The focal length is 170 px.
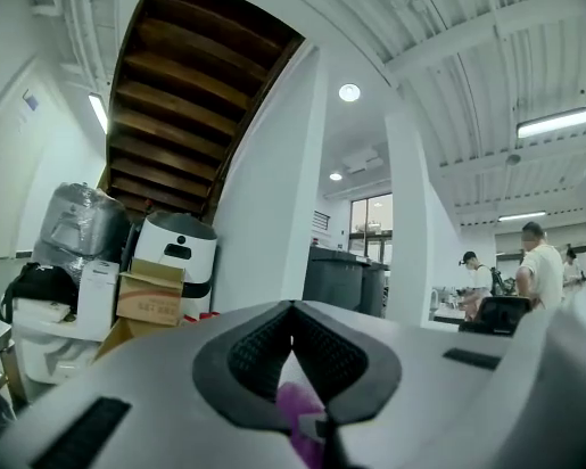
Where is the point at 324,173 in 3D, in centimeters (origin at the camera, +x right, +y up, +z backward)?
(126.0, 238.2, -638.0)

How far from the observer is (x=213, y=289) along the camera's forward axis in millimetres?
1341

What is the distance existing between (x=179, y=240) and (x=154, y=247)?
15.8cm

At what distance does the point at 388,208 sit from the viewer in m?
6.157

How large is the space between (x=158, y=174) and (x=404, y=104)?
8.409ft

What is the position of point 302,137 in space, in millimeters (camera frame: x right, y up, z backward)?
(42, 439, -699)

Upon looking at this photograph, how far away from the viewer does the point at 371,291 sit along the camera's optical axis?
131.3cm

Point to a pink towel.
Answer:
(294, 397)

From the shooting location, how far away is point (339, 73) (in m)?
0.980

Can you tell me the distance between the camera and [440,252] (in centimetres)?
393.7

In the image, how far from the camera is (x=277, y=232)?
0.680 m

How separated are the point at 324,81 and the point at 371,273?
1.433 meters

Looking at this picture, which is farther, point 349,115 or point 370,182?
point 370,182

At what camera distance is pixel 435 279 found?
3938mm

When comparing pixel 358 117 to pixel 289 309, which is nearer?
pixel 289 309

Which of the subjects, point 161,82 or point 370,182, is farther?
point 370,182

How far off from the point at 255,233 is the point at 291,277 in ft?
1.168

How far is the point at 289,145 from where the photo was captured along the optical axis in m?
0.784
